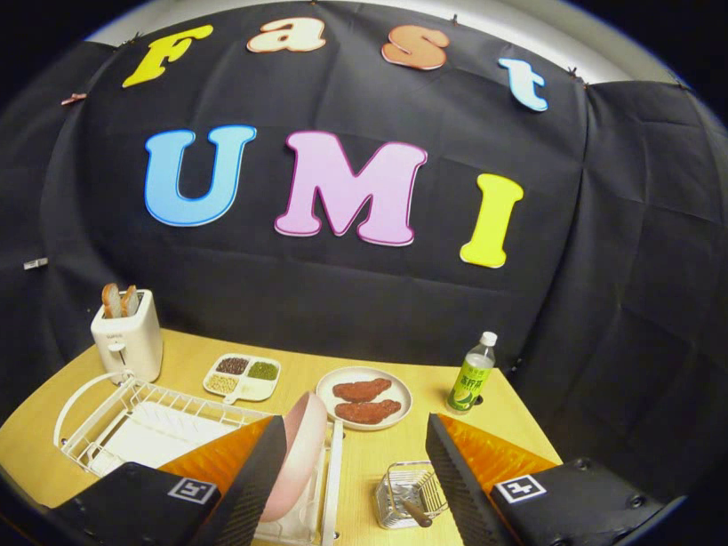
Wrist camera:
From the camera, how far is the basket at (x=408, y=494) in mm?

~277 millimeters

Does the spot at pixel (x=407, y=337) or the spot at pixel (x=386, y=123) sit farther from the camera?

the spot at pixel (x=407, y=337)

The spot at pixel (x=584, y=220) is less than 2000 millimeters from camera, true?

yes

